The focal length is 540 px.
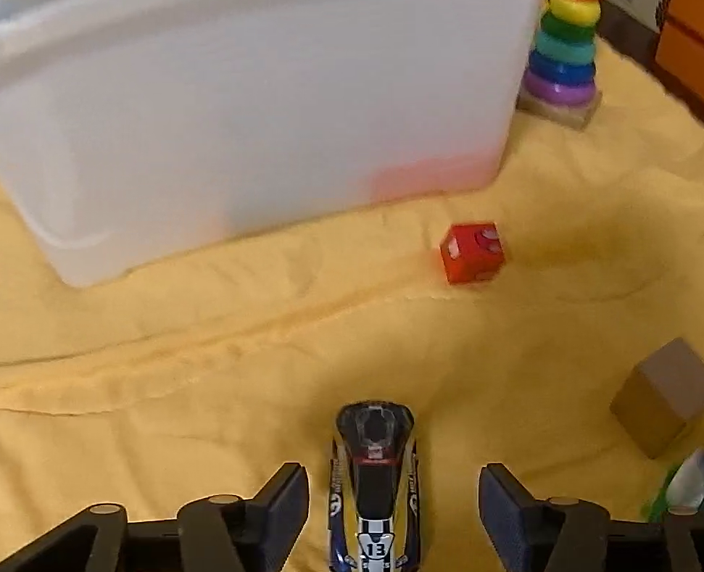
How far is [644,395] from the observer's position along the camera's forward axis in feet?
0.57

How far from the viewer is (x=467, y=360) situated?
210mm

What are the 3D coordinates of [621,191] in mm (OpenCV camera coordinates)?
(148, -56, 271)

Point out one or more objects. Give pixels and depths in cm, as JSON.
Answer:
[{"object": "white tub", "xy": [249, 78], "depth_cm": 19.6}]

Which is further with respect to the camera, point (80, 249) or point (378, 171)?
point (378, 171)

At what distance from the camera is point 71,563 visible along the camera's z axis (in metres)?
0.07

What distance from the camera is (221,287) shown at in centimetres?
23.9

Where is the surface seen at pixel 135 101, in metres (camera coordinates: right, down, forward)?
(-0.082, -0.072, 0.186)

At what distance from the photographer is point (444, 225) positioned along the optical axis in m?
0.27

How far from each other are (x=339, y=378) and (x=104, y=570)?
0.465ft

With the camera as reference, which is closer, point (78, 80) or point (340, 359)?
point (78, 80)

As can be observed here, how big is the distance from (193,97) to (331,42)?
5.6 cm

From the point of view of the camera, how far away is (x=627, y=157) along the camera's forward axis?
0.30 m

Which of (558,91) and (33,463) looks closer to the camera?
(33,463)

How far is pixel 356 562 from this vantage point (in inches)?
5.90

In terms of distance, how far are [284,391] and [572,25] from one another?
29.2cm

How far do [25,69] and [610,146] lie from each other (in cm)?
32.4

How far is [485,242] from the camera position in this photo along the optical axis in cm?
22.6
